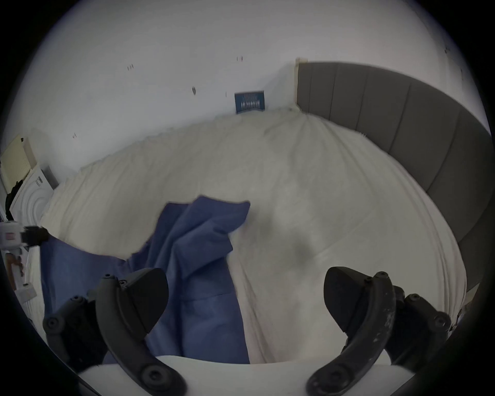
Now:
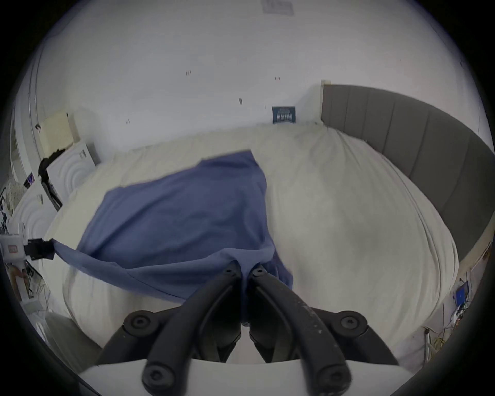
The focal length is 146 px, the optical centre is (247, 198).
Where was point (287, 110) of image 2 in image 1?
[254, 96]
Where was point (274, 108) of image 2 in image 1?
[237, 95]
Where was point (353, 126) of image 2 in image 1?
[344, 114]
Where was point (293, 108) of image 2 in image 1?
[261, 93]
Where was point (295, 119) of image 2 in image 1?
[264, 106]
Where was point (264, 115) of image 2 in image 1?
[225, 104]
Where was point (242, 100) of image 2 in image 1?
[196, 90]
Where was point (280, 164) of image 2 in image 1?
[240, 191]
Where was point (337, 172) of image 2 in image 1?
[337, 200]
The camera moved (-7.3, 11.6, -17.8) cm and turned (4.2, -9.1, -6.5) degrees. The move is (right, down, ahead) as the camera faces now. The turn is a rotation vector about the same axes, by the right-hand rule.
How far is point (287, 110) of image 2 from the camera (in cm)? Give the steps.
Match in image 1: (254, 96)
Lens distortion: too large to triangulate
Depth ≈ 93.9 cm
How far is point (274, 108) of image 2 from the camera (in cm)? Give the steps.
Match in image 1: (237, 95)
Lens distortion: too large to triangulate
Depth ≈ 93.2 cm
